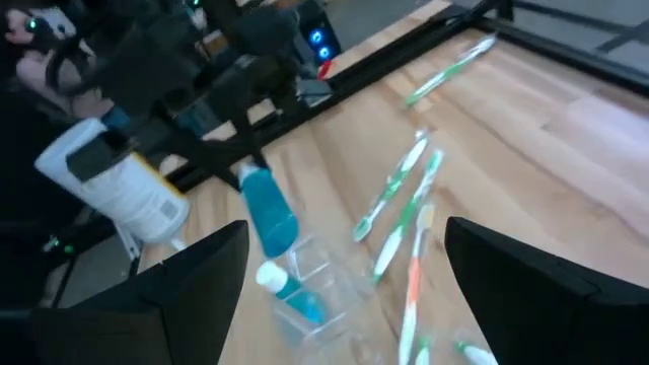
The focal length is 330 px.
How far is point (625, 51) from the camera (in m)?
1.384
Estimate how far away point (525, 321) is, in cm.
7.5
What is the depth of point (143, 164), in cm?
54.3
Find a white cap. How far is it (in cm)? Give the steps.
Location: (271, 274)
Edge pixels: (258, 267), (284, 286)
Span in the image = √((284 - 258)² + (286 - 267)²) = 32 px
Real span ≈ 3.0 cm
Distance = focal length · real span / span in the image = 330 · 3.0 / 32 = 30.9 cm
